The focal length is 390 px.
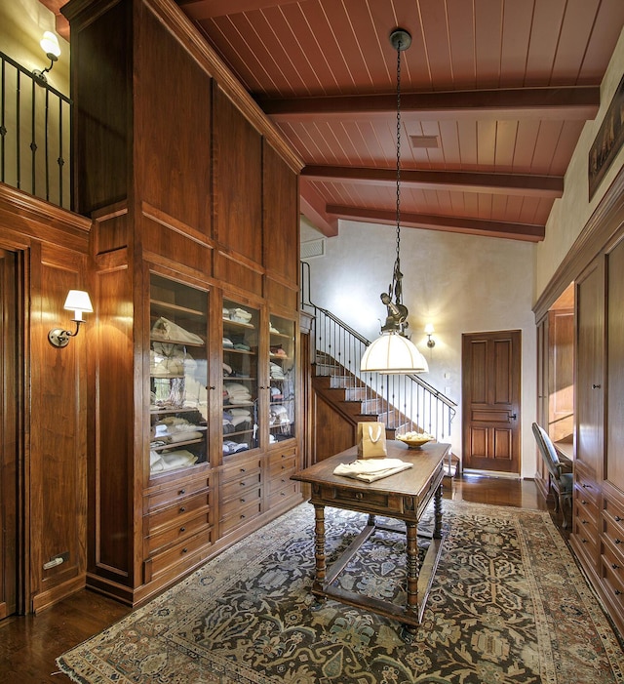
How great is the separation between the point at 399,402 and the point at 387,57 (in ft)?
16.0

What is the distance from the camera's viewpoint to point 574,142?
358 cm

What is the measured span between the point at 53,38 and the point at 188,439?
347cm

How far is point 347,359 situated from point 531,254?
3430 millimetres

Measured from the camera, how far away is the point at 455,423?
6.46 m

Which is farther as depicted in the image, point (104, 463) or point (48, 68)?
point (48, 68)

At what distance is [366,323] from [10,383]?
575cm

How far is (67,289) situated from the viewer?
8.85ft

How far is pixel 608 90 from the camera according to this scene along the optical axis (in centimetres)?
270

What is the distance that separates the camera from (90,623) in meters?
2.31

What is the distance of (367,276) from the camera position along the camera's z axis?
7.38 metres

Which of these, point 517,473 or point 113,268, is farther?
point 517,473

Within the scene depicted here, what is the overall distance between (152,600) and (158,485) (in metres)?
0.69

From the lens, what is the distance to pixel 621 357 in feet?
7.79

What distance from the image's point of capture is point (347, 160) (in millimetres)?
4859

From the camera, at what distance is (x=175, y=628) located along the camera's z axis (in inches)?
88.4

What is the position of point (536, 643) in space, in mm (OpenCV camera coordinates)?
(1218, 1633, 2139)

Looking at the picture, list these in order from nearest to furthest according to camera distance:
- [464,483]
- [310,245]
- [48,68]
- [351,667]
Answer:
[351,667] → [48,68] → [464,483] → [310,245]

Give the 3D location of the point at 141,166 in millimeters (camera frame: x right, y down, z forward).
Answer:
(-1130, -1166, 2621)

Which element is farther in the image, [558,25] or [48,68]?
[48,68]

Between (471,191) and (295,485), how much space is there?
4038 mm

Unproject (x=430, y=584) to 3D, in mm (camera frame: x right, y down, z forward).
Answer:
(788, 1614, 2623)

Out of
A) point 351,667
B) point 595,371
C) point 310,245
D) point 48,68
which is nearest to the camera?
point 351,667
